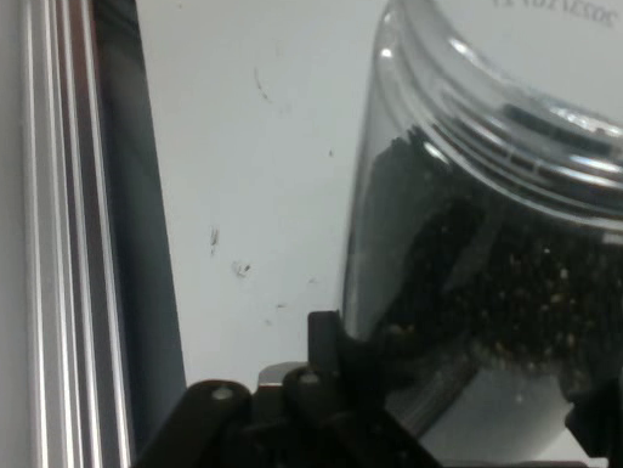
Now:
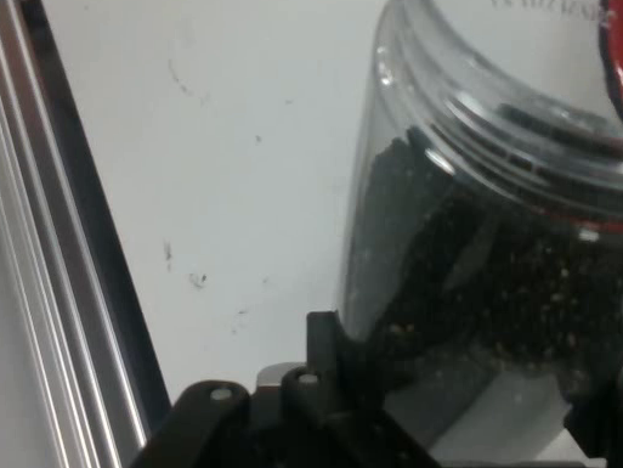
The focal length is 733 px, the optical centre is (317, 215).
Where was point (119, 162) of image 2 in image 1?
[182, 148]
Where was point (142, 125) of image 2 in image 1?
[214, 120]
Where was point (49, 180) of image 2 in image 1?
[86, 156]
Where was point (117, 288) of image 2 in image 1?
[125, 273]
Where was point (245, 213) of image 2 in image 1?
[303, 217]
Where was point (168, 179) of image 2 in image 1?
[230, 173]
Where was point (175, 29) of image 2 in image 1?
[267, 43]
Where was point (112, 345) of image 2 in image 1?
[113, 324]
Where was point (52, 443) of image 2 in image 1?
[35, 403]
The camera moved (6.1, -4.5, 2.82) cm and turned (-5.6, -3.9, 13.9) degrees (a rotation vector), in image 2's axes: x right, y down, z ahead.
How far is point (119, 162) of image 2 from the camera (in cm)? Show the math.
Match in image 1: (182, 148)
Lens distortion: small
Without the rotation = (182, 148) rotated by (5.6, 3.9, -13.9) degrees = (211, 105)
Disparity in x = 211 - 119 = 92 px
Pixels from centre = 211 - 317 = -106 px
Depth = (focal length * move right - pixels from centre * move ahead) / disparity = (733 * 6.1 - (-106) * 2.82) / 92 = (4471.3 - (-298.92)) / 92 = 4770.22 / 92 = 51.9 cm
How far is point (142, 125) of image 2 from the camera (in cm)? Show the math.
Match in image 1: (214, 120)
Lens distortion: small
Without the rotation = (214, 120) rotated by (5.6, 3.9, -13.9) degrees = (234, 70)
Disparity in x = 234 - 142 = 92 px
Pixels from centre = 234 - 317 = -83 px
Depth = (focal length * move right - pixels from centre * move ahead) / disparity = (733 * 6.1 - (-83) * 2.82) / 92 = (4471.3 - (-234.06)) / 92 = 4705.36 / 92 = 51.1 cm
